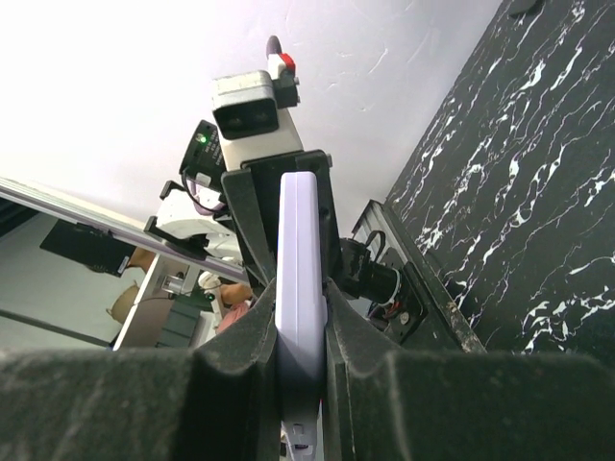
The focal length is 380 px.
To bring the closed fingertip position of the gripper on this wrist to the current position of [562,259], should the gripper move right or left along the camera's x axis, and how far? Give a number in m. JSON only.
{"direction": "right", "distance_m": 0.244}

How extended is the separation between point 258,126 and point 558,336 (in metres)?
0.312

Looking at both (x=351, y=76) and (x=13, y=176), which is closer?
(x=351, y=76)

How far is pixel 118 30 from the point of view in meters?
0.709

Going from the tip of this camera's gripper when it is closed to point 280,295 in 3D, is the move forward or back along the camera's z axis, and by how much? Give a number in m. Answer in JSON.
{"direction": "back", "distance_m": 0.052}

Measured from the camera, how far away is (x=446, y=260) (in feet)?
1.737

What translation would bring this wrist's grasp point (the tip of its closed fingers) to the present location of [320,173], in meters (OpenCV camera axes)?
(0.010, -0.062, 0.111)

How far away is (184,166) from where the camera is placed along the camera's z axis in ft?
1.100

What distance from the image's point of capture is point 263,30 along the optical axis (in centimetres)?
71.9

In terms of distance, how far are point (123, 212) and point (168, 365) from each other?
0.940m

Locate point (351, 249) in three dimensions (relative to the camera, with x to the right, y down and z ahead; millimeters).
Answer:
(65, 22, 568)

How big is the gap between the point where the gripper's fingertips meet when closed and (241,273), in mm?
675

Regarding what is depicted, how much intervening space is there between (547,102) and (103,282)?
11.560ft

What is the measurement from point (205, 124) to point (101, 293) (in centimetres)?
333.7

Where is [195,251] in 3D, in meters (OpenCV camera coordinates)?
(-0.183, 0.027, 0.613)

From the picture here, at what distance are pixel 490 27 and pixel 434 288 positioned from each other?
1.612 feet

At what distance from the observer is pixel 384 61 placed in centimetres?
75.0

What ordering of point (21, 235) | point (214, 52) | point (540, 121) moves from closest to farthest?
point (540, 121), point (214, 52), point (21, 235)

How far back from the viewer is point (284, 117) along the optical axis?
0.271 metres

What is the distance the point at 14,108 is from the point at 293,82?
80.4cm

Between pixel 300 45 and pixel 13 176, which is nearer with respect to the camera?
pixel 300 45

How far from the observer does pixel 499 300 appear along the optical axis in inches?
16.11

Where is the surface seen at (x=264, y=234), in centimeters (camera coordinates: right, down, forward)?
(-3.0, 0.0, 25.8)

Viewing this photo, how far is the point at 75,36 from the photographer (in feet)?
2.331

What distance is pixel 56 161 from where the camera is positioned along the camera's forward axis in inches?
32.08

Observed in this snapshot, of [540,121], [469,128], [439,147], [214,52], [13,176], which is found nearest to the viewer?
[540,121]
